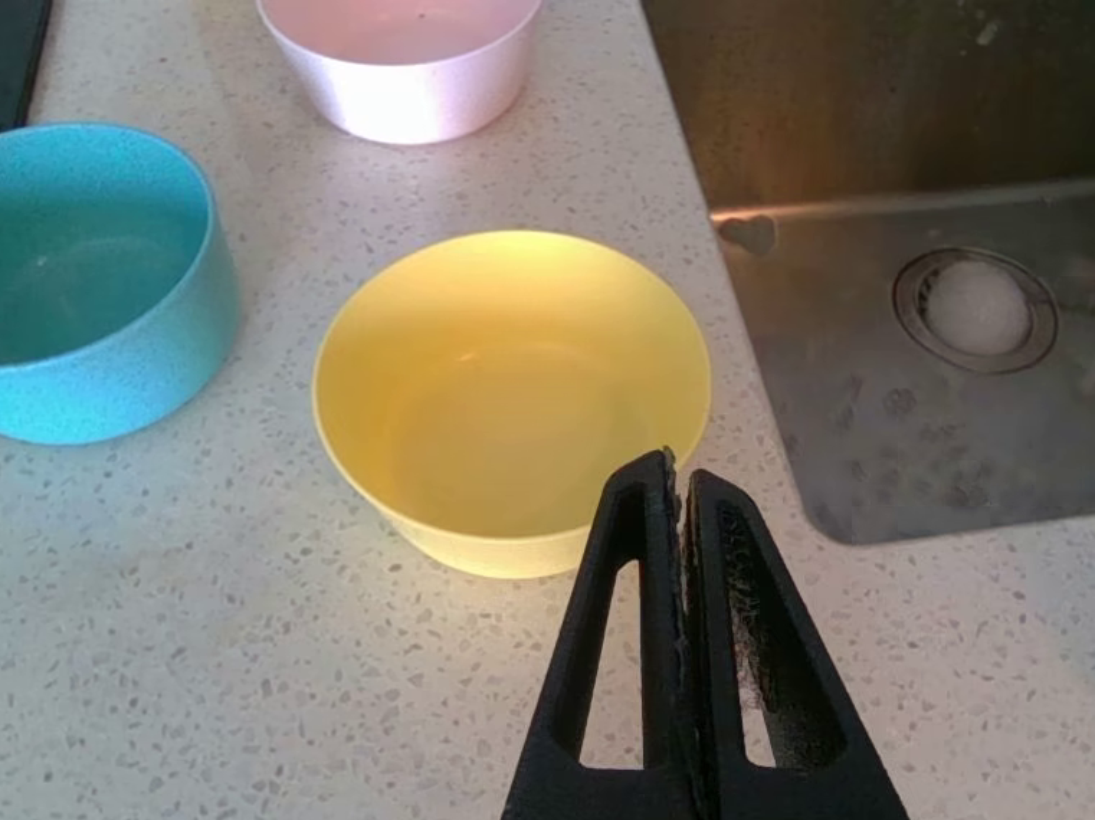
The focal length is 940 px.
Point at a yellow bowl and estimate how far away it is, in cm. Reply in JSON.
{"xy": [511, 387], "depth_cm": 33.4}
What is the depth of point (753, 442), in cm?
32.2
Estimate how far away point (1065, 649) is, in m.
0.290
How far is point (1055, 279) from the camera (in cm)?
64.0
